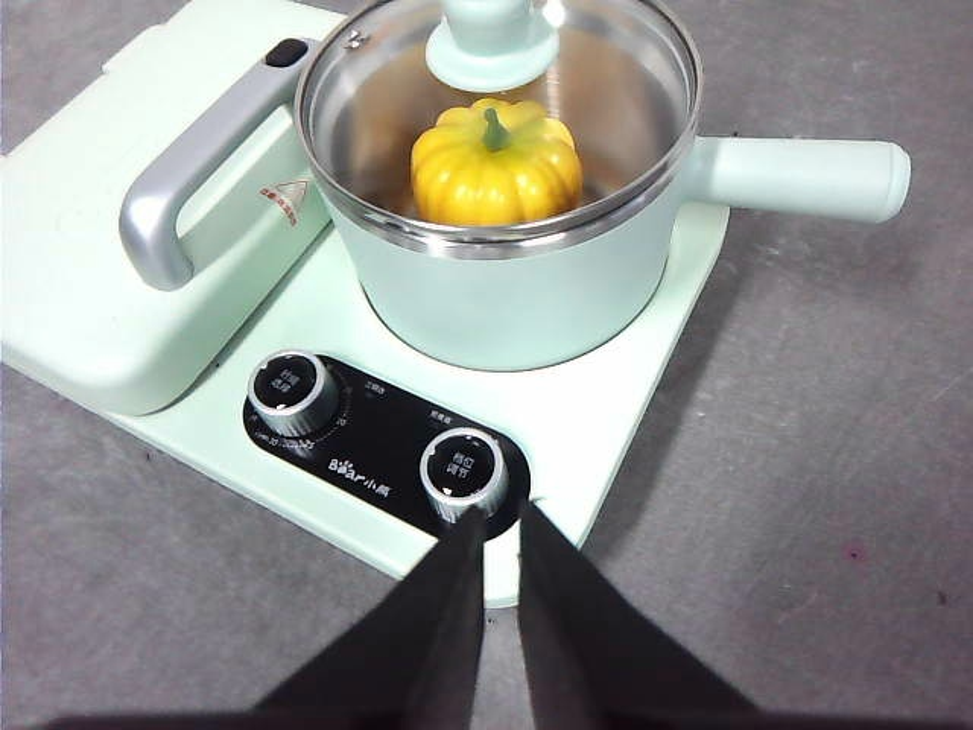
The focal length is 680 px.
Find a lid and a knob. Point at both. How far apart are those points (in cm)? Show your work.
Lid: pixel (624, 76), depth ≈ 28.7 cm
Knob: pixel (461, 464), depth ≈ 26.5 cm
Gap in the image plane ≈ 17.2 cm
Depth gap = 28.7 − 26.5 = 2.2 cm
Straight-line distance = √(gap in the image plane² + depth gap²) = √(17.2² + 2.2²) = 17.3 cm
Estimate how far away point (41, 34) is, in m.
0.580
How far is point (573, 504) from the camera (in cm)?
27.2
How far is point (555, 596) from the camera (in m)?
0.088
